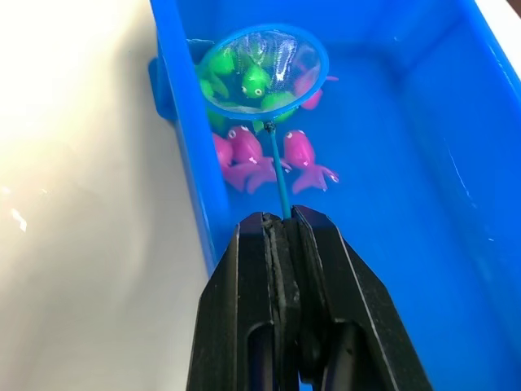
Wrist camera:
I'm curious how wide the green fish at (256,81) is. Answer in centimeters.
1.4 cm
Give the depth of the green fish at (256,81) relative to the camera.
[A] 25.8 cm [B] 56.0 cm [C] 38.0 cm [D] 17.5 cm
D
